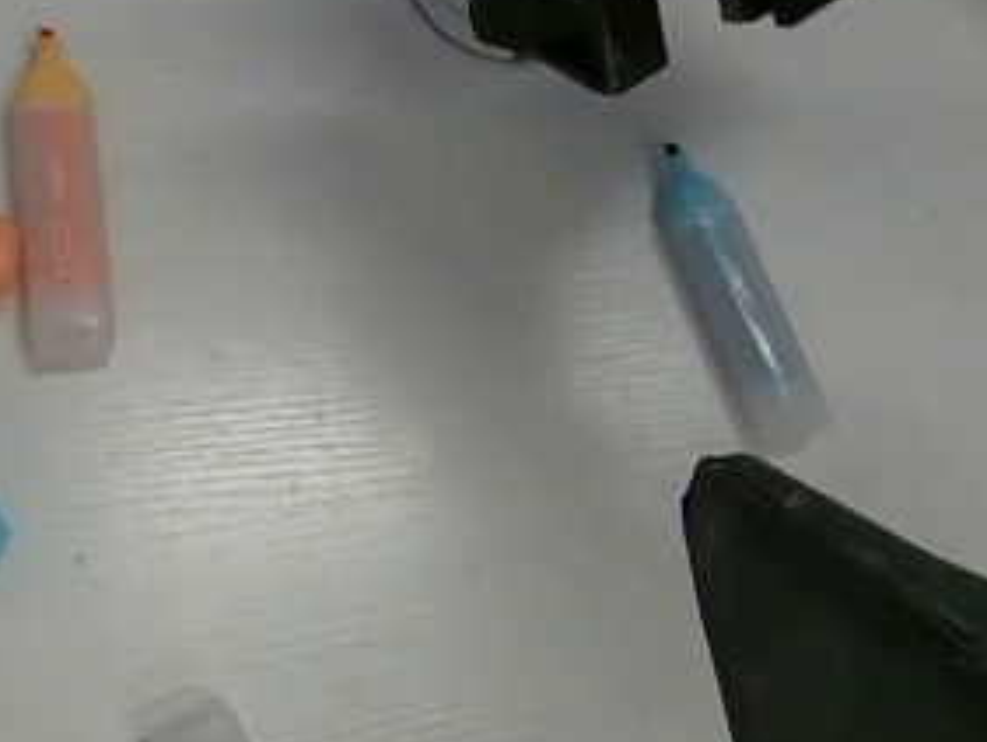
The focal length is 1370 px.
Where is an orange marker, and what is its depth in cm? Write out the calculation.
Position in the image: (54, 110)
Opposite edges: (17, 204), (100, 196)
Size in pixels = sqrt((100 - 17)^2 + (204 - 196)^2) = 83 px
True size: about 2.3 cm
Depth = focal length * true size / size in pixels = 1370 * 2.3 / 83 = 38.0 cm
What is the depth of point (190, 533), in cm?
36.5
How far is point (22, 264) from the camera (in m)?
0.375
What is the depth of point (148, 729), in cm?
34.4
